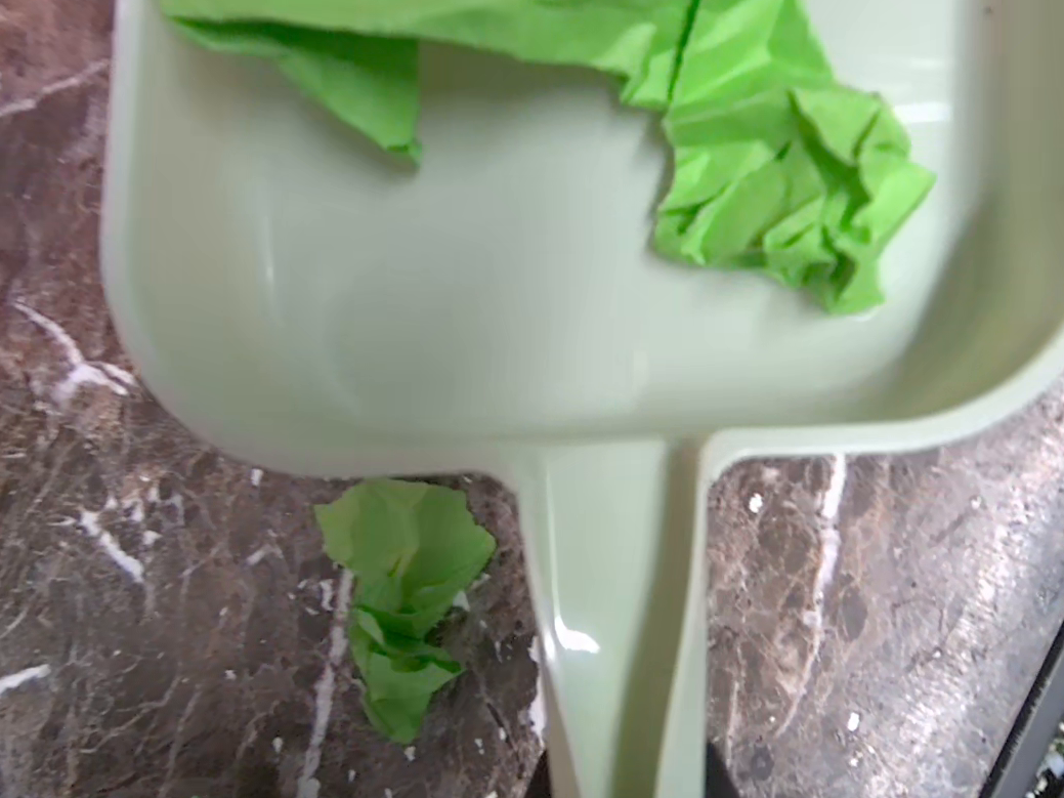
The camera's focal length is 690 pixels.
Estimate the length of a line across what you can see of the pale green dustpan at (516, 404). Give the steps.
Physical size ≈ 9.2 cm
Edges: (166, 404), (1022, 404)
Size in the image = 1022 − 166 = 856 px
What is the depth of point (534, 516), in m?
0.076
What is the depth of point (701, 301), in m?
0.103
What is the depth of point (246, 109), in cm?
10.2
